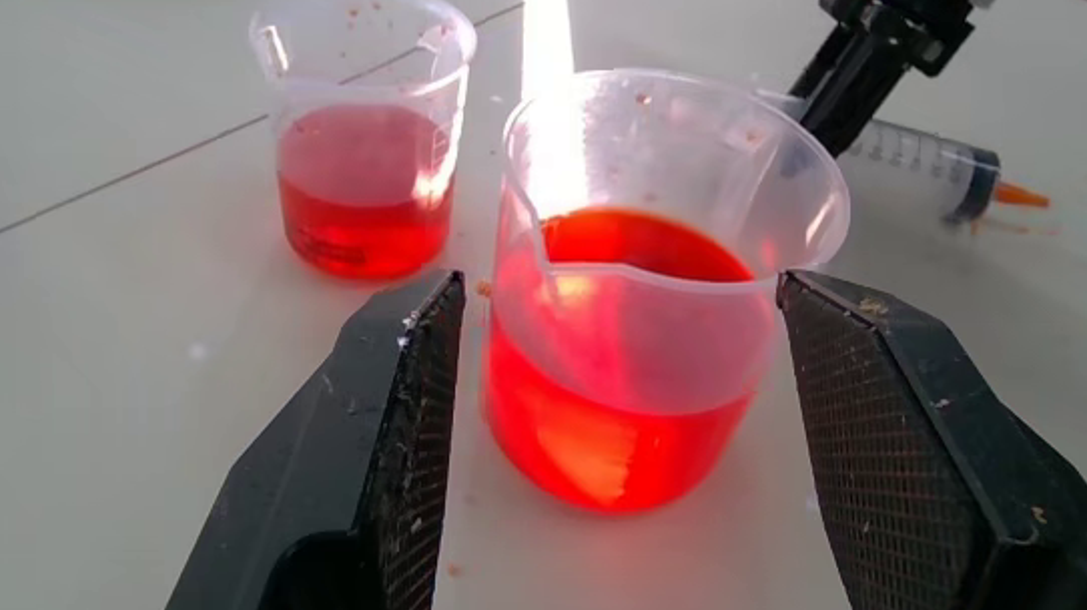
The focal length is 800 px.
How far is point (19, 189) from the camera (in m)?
0.31
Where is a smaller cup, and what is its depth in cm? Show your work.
Position in the image: (361, 123)
Edges: (277, 130), (460, 130)
Apparent size = 460 - 277 = 183 px
Real size ≈ 6.2 cm
Depth = focal length · real size / apparent size = 800 · 6.2 / 183 = 27.1 cm
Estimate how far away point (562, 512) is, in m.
0.24
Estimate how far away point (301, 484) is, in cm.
6.2
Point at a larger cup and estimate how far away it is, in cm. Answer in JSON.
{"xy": [654, 277], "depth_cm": 17.9}
